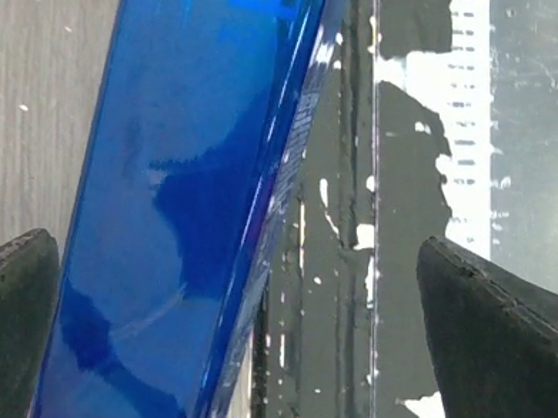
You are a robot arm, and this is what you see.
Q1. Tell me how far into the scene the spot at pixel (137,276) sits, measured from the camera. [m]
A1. 0.189 m

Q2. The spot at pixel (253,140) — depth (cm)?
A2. 17.6 cm

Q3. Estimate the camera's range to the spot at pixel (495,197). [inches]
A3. 14.1 in

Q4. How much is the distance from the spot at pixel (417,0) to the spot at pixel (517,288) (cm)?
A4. 28.4 cm

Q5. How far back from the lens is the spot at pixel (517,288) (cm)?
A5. 10.7 cm

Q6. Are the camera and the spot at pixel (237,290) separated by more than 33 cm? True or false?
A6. False

